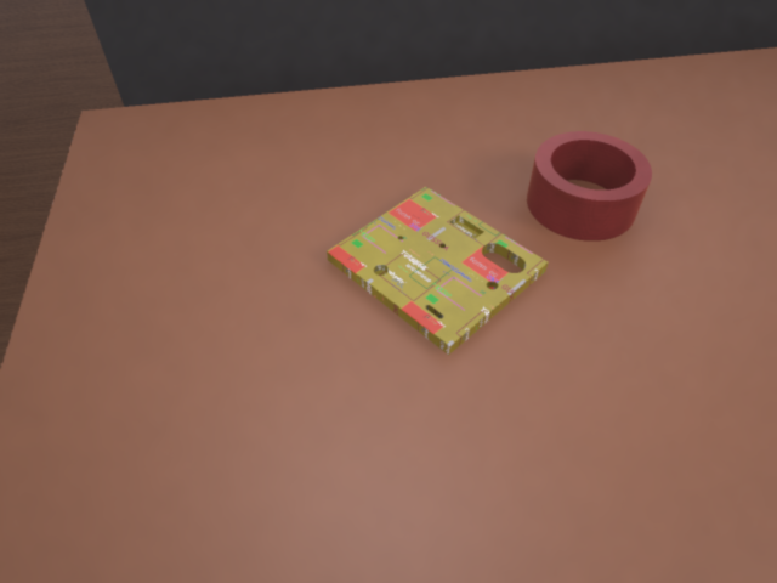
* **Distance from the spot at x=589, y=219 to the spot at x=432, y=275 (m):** 0.151
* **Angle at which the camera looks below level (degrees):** 49
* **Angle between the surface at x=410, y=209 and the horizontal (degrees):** 0
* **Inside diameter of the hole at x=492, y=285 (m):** 0.010
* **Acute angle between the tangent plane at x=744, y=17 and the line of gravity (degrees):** 0
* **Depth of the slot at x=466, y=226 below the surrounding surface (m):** 0.006
